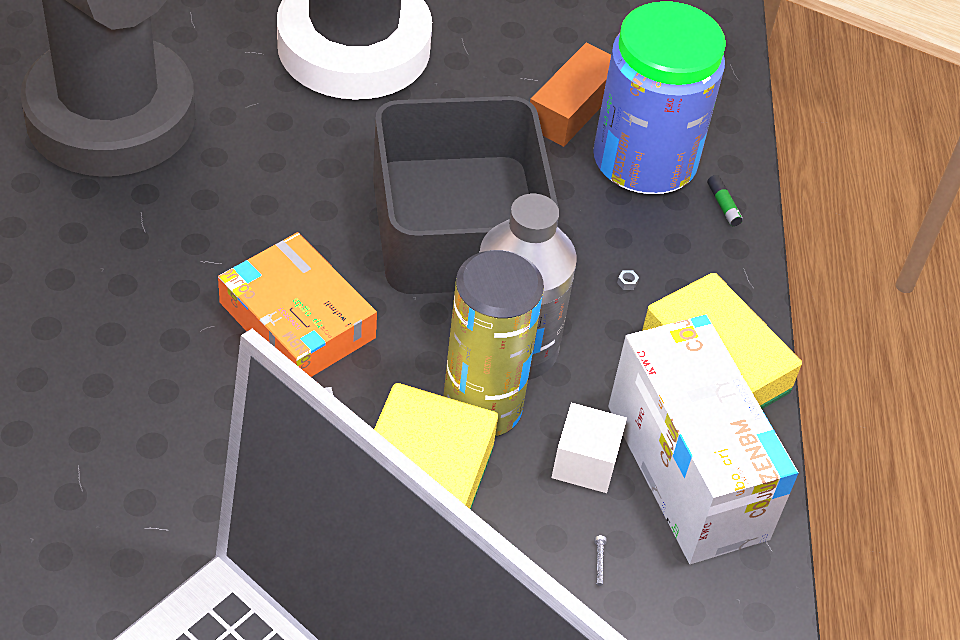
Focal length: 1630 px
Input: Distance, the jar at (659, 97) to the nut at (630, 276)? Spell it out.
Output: five inches
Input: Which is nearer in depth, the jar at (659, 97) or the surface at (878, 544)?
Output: the jar at (659, 97)
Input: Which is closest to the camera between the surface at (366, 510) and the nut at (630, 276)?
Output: the surface at (366, 510)
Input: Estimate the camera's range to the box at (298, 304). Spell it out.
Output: forty-three inches
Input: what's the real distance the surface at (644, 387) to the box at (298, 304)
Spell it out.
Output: nine inches
